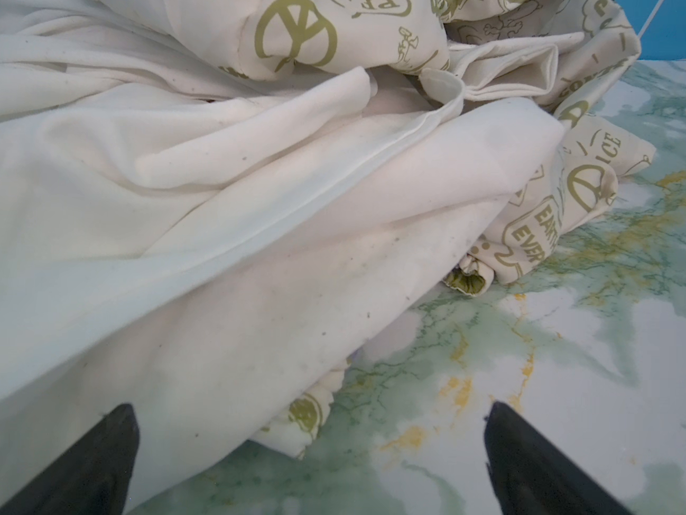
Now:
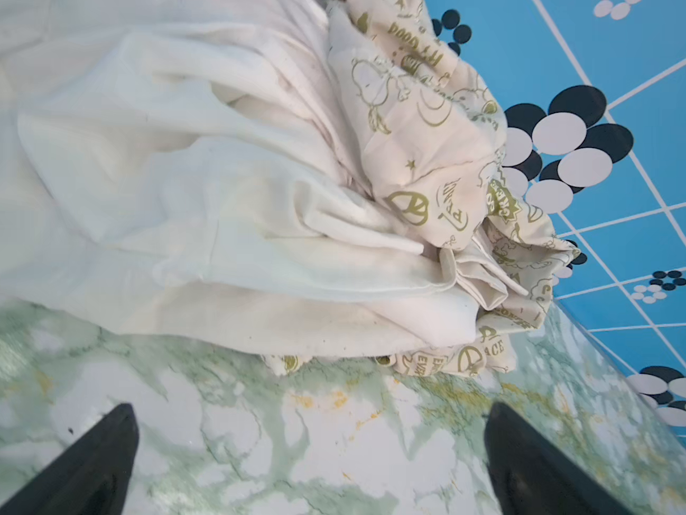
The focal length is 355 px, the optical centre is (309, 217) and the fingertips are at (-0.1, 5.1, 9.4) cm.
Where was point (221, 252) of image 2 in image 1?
out of view
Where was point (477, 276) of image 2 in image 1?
[496, 71]
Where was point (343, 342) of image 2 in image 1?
[359, 308]
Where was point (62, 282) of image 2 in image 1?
out of view
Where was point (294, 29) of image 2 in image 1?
[38, 15]
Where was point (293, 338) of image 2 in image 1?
[271, 372]
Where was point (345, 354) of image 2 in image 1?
[380, 322]
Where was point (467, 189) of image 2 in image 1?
out of view
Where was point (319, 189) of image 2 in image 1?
[110, 114]
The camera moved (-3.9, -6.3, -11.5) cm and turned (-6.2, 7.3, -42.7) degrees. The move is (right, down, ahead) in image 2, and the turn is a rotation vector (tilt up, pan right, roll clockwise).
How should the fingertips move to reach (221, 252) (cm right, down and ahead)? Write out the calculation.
Match in image 1: out of view, so can't triangulate
Estimated depth ≈ 19.5 cm
Right of the camera = (x − centre x) × depth / focal length = (221 − 309) × 19.5 / 355 = -4.8 cm
Down from the camera = (y − centre y) × depth / focal length = (252 − 217) × 19.5 / 355 = 1.9 cm
From the fingertips = (right, down, depth) − fingertips = (-4.8, 1.9, 19.5) − (-0.1, 5.1, 9.4) = (-4.7, -3.2, 10.1) cm
Between the fingers? no
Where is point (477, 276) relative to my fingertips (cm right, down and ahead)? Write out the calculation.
Match in image 1: (496, 71)
Lens distortion: small, but non-square pixels can throw off triangulation
Estimated depth ≈ 31.5 cm
Right of the camera ≈ 14.9 cm
Down from the camera ≈ 4.9 cm
From the fingertips = (right, down, depth) − fingertips = (14.9, 4.9, 31.5) − (-0.1, 5.1, 9.4) = (15.0, -0.2, 22.1) cm
Between the fingers? no
